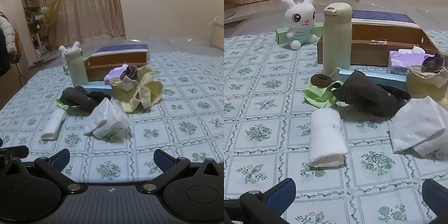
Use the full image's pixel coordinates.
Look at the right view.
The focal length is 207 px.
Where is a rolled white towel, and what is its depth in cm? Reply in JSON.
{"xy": [327, 139], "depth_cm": 31.1}
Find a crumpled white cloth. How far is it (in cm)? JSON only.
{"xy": [426, 127], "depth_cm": 31.8}
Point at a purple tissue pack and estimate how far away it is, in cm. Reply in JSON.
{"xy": [403, 62], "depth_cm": 44.4}
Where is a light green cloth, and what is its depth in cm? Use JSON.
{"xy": [320, 95], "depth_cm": 42.1}
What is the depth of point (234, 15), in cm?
130.0
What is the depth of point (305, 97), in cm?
41.7
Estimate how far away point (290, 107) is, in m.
0.405
